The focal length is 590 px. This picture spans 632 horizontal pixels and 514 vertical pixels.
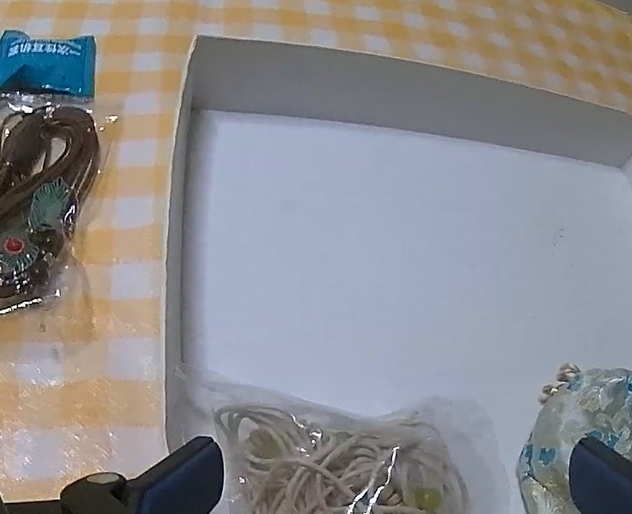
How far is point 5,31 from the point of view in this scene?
322 mm

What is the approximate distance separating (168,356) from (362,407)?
87mm

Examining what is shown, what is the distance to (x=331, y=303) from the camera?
27.4 centimetres

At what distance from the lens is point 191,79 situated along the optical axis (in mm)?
301

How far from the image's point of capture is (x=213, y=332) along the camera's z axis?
252mm

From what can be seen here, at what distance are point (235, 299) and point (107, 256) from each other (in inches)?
2.49

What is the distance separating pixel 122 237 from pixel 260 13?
0.699 ft

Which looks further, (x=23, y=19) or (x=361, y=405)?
(x=23, y=19)

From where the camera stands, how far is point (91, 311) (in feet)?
0.801

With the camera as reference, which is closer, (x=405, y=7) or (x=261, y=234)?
(x=261, y=234)

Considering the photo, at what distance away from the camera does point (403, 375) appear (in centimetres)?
26.1

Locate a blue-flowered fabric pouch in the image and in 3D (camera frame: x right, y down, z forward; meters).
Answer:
[621,403], at (0.129, 0.062, 0.224)

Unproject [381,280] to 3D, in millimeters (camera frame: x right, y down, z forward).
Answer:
(32, 11, 288)

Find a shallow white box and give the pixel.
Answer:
(182, 220)

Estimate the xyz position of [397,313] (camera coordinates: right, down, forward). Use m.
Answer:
(0.039, 0.027, 0.279)

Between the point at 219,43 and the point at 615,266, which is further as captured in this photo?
the point at 615,266

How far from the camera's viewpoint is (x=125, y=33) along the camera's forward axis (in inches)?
14.08

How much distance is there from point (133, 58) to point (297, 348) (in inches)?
8.45

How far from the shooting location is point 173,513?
112 mm
